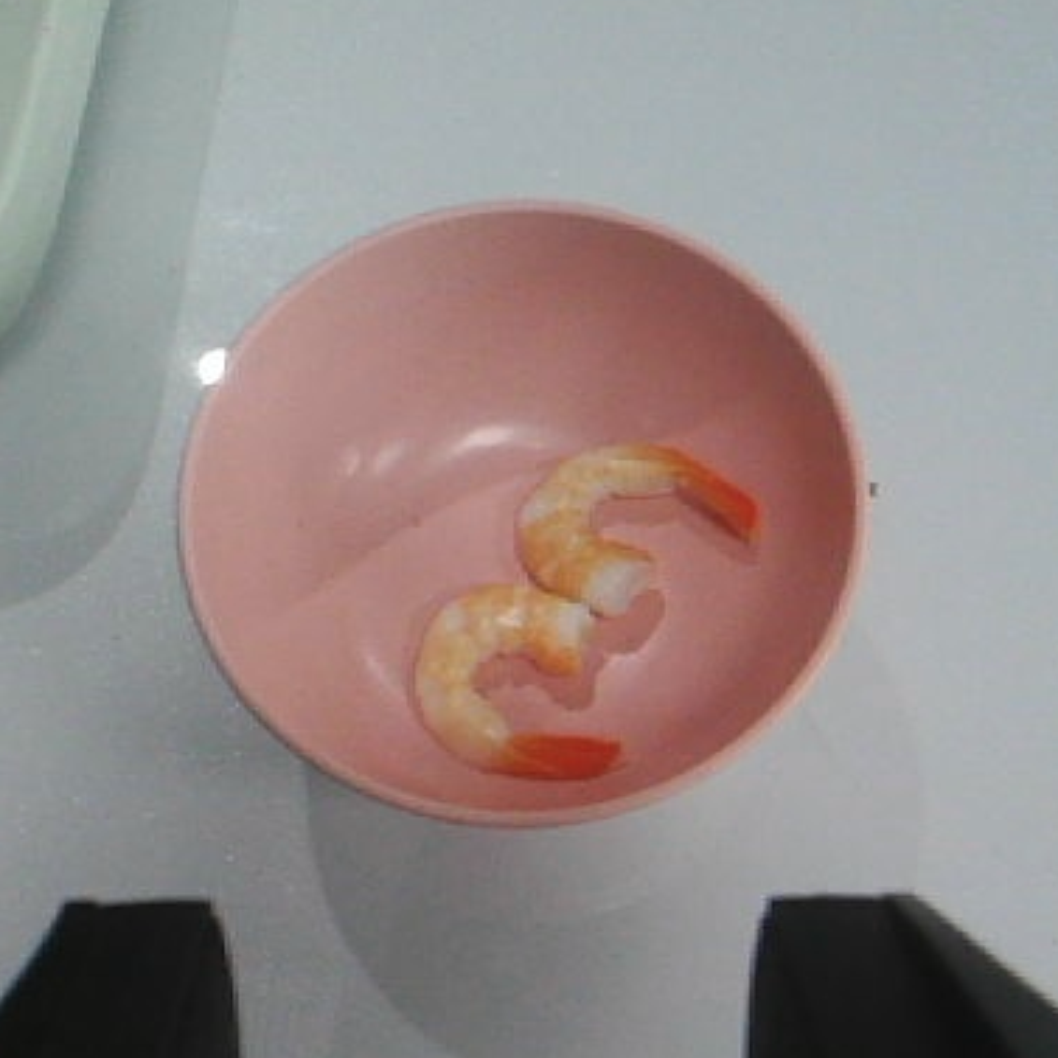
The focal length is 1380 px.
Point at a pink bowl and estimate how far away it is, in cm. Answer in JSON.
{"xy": [472, 346], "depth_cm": 32.0}
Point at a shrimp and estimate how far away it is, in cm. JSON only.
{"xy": [509, 618], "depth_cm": 31.3}
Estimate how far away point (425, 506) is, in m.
0.329
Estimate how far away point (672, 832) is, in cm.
31.1
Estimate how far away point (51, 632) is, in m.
0.335
